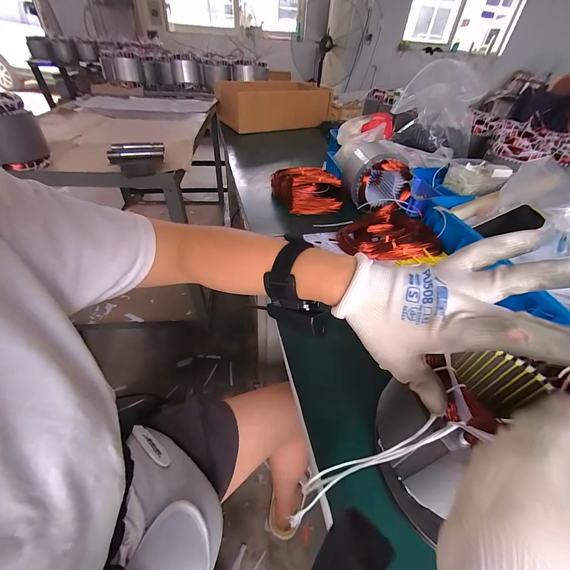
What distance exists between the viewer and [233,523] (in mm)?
846

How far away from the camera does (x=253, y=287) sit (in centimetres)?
28.4

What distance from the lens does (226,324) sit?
132.5 cm

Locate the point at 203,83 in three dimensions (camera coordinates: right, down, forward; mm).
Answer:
(-506, -1247, 1671)

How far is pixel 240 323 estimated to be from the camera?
1.32 meters

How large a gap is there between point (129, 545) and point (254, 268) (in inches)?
12.39

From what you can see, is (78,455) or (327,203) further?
(327,203)

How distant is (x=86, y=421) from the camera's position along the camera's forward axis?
0.23m

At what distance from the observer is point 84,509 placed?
212mm

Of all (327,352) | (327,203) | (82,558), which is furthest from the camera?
(327,203)

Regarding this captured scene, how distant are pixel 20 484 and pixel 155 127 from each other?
1.39 metres

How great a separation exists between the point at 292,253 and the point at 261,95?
50.40 inches

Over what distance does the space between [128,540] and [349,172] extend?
88.5 cm

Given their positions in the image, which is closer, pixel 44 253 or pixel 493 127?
pixel 44 253

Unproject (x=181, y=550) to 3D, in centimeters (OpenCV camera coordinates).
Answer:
(-12.2, 31.3, 31.8)

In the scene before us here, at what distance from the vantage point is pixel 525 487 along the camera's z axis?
0.10 metres

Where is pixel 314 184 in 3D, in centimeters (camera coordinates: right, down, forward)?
(8.7, -29.4, 78.7)

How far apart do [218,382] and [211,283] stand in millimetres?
1021

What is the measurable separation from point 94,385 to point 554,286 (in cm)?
36.5

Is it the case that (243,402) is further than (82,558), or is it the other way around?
(243,402)

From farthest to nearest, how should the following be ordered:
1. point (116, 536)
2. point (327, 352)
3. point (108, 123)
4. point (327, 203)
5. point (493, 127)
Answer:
point (108, 123), point (493, 127), point (327, 203), point (327, 352), point (116, 536)

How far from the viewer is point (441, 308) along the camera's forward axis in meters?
0.19

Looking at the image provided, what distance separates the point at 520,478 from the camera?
99mm
